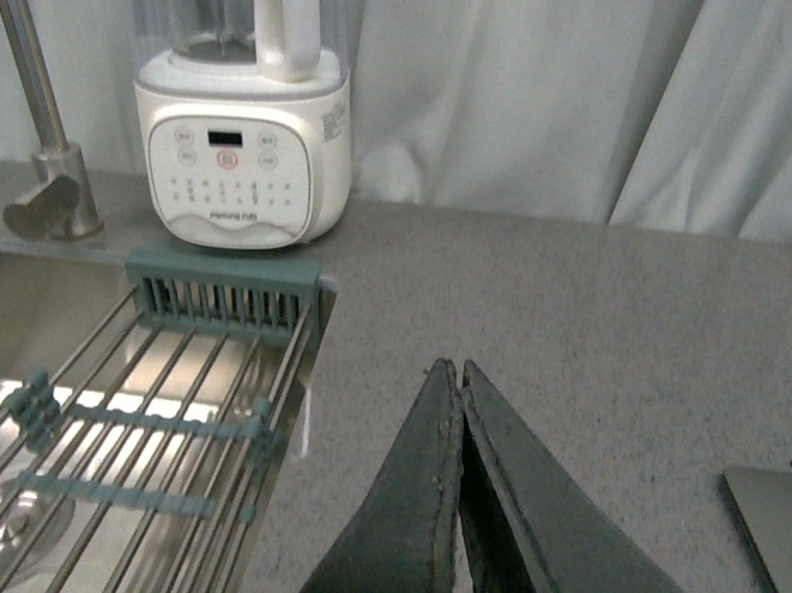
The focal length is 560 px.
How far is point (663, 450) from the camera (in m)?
0.401
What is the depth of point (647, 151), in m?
0.639
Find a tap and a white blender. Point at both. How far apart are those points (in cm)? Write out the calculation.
Tap: pixel (59, 209), depth: about 53.2 cm
White blender: pixel (272, 58), depth: about 50.2 cm
Gap in the image plane: about 24.8 cm
Depth gap = 53.2 - 50.2 = 3.0 cm
Total distance = sqrt(gap in the image plane^2 + depth gap^2) = sqrt(24.8^2 + 3.0^2) = 25.0 cm
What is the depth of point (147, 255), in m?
0.562
